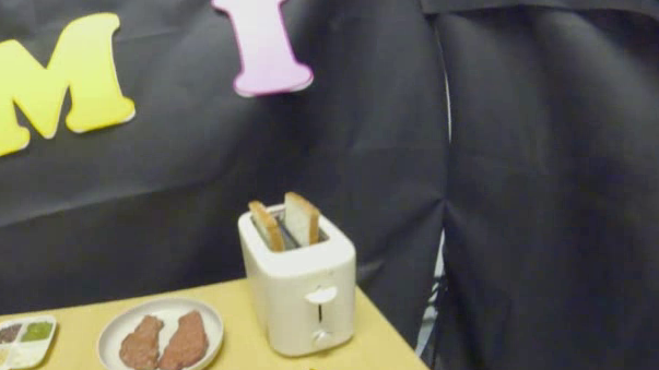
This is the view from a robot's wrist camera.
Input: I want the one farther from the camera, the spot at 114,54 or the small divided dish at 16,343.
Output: The spot at 114,54, by depth.
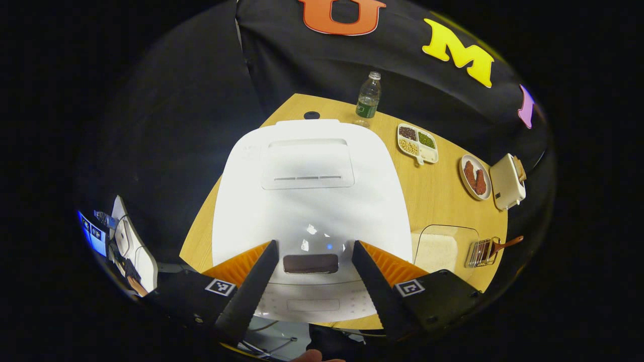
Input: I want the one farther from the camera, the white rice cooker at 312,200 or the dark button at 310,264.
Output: The white rice cooker, by depth.
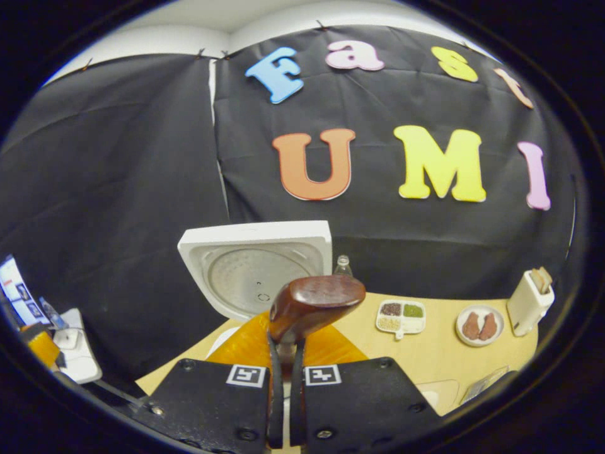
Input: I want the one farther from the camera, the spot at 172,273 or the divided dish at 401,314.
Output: The spot at 172,273, by depth.
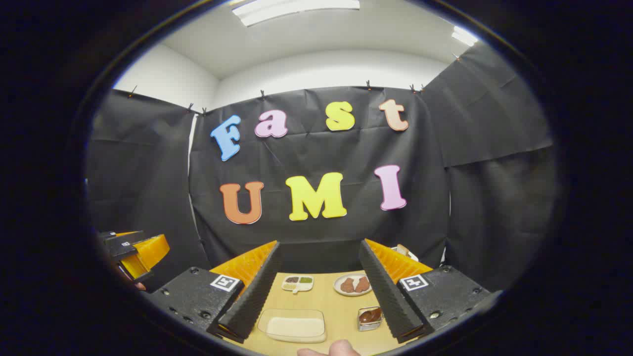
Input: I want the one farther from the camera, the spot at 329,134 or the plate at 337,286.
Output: The spot at 329,134, by depth.
